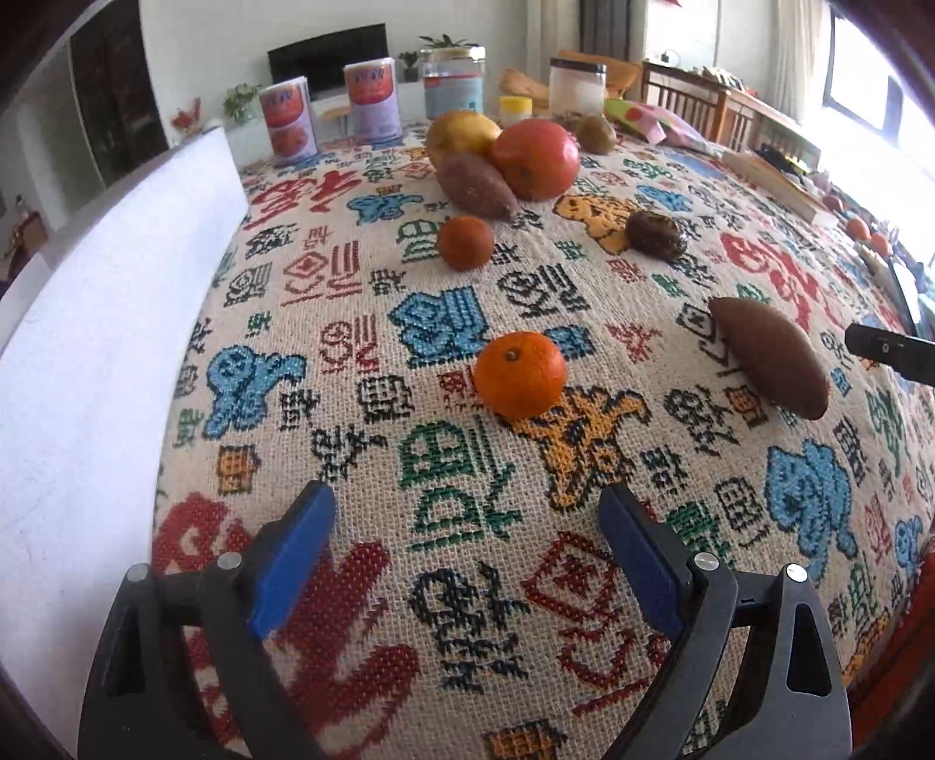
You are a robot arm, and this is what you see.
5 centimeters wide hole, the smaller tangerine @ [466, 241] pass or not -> Yep
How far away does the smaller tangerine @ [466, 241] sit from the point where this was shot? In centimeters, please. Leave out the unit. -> 17.7
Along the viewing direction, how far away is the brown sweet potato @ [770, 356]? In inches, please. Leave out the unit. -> 4.8
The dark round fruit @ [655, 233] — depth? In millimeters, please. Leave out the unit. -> 191
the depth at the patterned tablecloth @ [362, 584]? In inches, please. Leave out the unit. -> 4.0
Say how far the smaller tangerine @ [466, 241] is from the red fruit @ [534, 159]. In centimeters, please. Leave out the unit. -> 10.0
